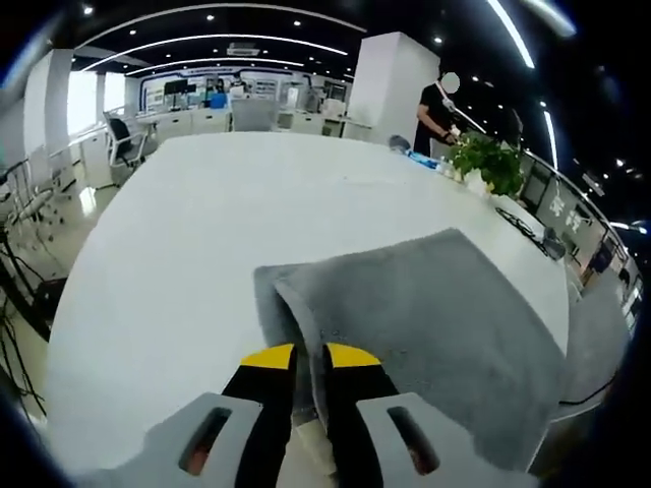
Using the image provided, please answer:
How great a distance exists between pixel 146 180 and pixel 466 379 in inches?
23.47

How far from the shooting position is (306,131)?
2.447 m

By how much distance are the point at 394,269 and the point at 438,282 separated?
0.209 ft

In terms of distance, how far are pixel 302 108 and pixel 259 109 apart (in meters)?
1.279

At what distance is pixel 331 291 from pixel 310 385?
86mm

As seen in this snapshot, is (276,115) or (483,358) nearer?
(483,358)

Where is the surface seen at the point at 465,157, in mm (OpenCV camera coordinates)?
(638, -388, 709)

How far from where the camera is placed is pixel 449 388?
0.124 metres

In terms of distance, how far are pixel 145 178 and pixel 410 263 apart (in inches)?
20.73

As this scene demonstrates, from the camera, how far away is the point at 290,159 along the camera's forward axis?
529 mm

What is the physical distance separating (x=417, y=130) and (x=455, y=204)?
1.400 meters

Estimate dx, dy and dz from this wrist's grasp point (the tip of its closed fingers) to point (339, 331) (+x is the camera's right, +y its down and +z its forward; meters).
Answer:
(0.019, 0.015, 0.032)

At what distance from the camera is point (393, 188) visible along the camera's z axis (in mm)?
490

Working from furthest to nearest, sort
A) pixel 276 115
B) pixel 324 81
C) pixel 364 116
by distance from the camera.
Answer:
1. pixel 324 81
2. pixel 364 116
3. pixel 276 115

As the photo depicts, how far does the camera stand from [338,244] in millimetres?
266

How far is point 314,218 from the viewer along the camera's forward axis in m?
0.306

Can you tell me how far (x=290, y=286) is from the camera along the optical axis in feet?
0.602

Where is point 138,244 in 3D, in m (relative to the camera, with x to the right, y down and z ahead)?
(-0.220, -0.003, 0.196)

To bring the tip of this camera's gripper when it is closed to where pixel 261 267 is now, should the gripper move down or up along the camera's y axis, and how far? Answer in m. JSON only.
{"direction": "up", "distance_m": 0.029}

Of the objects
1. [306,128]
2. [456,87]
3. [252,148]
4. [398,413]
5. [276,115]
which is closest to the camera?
[398,413]

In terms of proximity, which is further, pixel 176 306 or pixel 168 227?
pixel 168 227

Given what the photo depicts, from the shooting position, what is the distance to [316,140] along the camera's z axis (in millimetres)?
807

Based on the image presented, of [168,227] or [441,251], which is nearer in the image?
[168,227]

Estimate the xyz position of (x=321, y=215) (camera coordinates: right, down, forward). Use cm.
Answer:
(0.6, -4.7, 31.6)

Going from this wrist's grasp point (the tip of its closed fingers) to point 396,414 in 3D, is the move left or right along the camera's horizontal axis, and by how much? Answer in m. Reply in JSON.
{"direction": "right", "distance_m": 0.028}

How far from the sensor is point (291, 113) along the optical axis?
7.471ft

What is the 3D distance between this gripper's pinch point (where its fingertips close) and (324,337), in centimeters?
2.9
